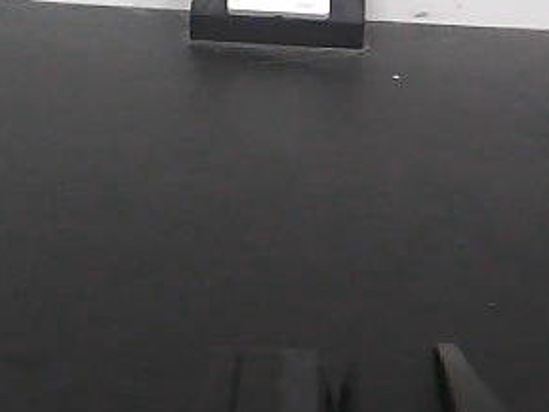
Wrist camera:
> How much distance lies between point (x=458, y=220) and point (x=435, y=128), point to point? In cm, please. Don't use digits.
thirteen centimetres
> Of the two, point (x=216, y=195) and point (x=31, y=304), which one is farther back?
point (x=216, y=195)
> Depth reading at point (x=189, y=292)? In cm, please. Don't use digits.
forty-five centimetres
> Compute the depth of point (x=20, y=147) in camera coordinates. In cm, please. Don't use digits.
fifty-nine centimetres
